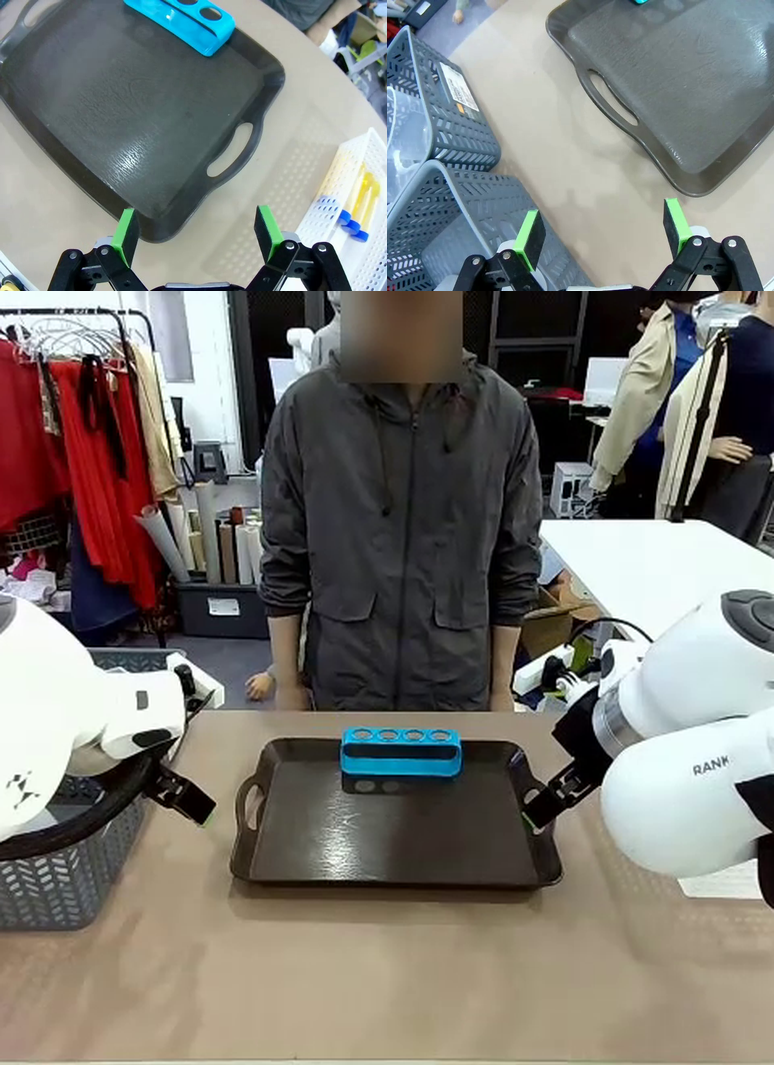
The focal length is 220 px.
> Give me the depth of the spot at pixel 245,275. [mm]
256 millimeters, roughly.
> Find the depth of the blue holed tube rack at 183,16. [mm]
243 millimeters from the camera.
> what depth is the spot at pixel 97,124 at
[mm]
About 250 millimeters.
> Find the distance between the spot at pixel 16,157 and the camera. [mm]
I'd say 230 millimeters.
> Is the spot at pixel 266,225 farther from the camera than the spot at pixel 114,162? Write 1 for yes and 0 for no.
0
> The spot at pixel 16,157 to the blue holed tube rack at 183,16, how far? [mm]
approx 290 millimeters
